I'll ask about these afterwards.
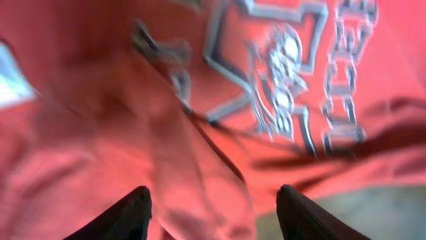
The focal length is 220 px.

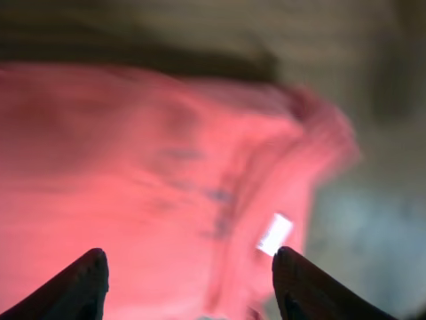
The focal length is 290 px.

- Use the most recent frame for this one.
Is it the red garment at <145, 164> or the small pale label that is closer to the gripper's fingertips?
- the red garment
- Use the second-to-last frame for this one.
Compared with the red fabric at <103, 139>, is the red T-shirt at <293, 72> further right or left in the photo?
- right
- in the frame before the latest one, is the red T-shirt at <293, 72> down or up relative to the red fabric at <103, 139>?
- up
